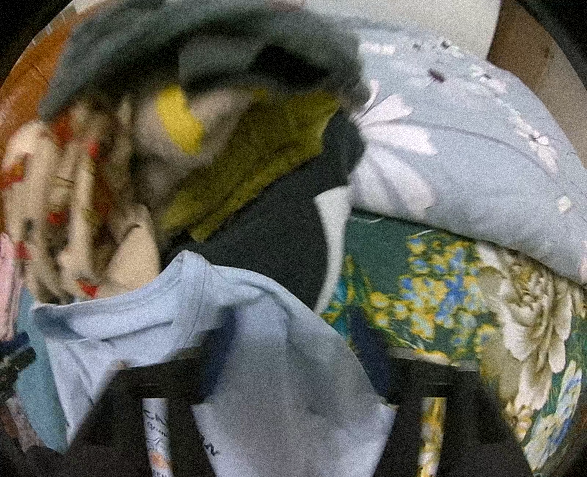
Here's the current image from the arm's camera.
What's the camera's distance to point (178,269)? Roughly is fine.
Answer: 10 cm
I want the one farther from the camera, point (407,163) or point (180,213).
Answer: point (407,163)
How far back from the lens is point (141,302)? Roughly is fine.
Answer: 10 cm
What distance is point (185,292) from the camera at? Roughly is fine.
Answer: 10 cm
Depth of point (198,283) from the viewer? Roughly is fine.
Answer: 10 cm
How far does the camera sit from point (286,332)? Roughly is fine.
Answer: 11 cm
